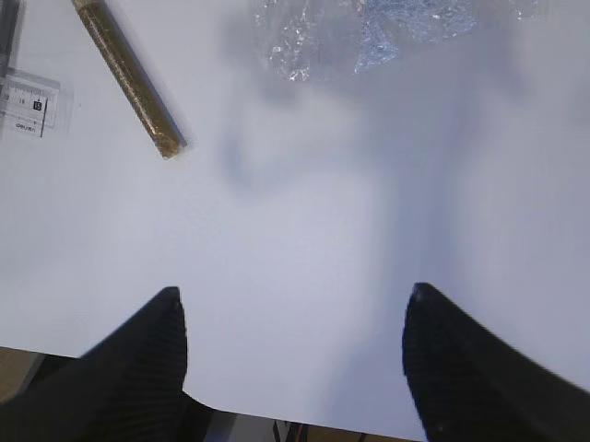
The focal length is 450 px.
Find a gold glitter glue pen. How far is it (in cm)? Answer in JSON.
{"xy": [117, 54], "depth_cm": 27.1}
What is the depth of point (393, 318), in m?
0.30
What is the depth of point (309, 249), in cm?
29.8
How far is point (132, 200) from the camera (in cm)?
30.2
